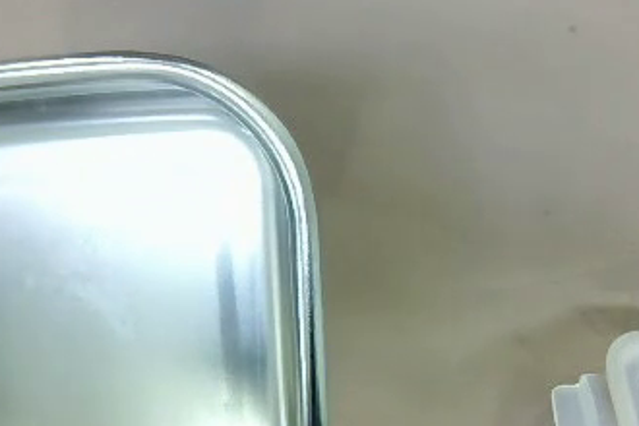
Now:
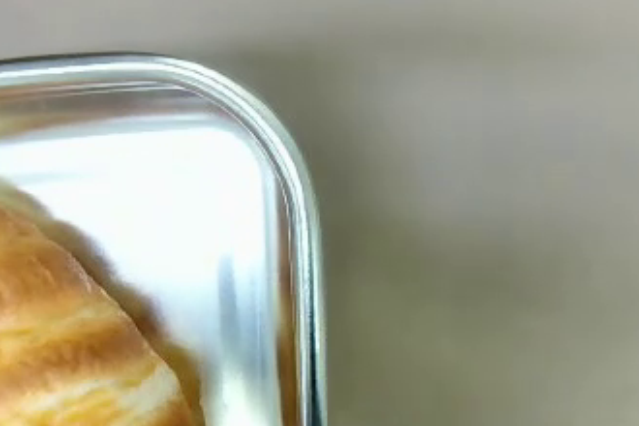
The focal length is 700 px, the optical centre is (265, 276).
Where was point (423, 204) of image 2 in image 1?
[373, 151]
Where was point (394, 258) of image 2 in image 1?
[351, 183]
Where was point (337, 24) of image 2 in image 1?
[334, 37]
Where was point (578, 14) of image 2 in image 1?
[483, 47]
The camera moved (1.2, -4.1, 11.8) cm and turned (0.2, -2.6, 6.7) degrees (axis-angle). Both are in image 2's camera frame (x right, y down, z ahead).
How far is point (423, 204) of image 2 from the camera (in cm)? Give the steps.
Match in image 1: (373, 151)
Lens distortion: small
With the camera's turn undone = (373, 151) rotated by (-0.2, 2.6, -6.7) degrees = (390, 139)
Shift in y = 139 − 204 = -65 px
Pixels from centre = 139 − 276 = -137 px
Depth = (focal length × move down − pixels from centre × move ahead) / shift = (700 × (-4.1) − (-137) × 11.8) / (-65) = (-2870 − (-1616.6)) / (-65) = -1253.4 / (-65) = 19.3 cm
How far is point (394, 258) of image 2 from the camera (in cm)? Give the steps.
Match in image 1: (351, 183)
Lens distortion: small
With the camera's turn undone = (351, 183) rotated by (-0.2, 2.6, -6.7) degrees = (372, 174)
Shift in y = 174 − 258 = -84 px
Pixels from centre = 174 − 276 = -102 px
Depth = (focal length × move down − pixels from centre × move ahead) / shift = (700 × (-4.1) − (-102) × 11.8) / (-84) = (-2870 − (-1203.6)) / (-84) = -1666.4 / (-84) = 19.8 cm
